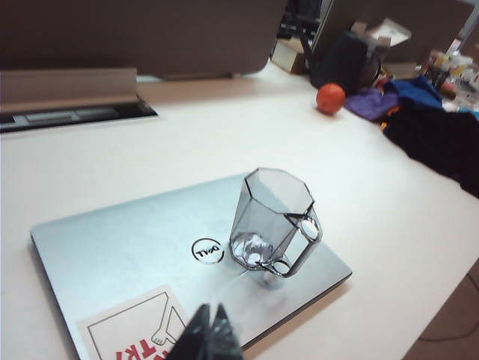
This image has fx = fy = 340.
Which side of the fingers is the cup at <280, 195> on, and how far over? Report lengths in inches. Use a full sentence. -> The side offset from the fingertips to the cup at <280, 195> works out to 1.9 inches to the right.
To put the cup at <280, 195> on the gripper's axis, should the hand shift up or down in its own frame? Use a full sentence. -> In the end effector's frame, pointing straight at the cup at <280, 195> requires the gripper to move down.
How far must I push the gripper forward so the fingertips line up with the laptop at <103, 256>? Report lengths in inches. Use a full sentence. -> The gripper's remaining advance to be level with the laptop at <103, 256> is 8.4 inches.
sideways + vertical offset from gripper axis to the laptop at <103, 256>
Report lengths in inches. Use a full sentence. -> To center the laptop at <103, 256> on the tool axis, the gripper moves 5.7 inches to the left and 6.7 inches down.
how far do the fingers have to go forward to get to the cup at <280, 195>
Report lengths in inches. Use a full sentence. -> The approach depth from the fingertips to the cup at <280, 195> is about 11.0 inches.
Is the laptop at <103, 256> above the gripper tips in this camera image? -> Yes.
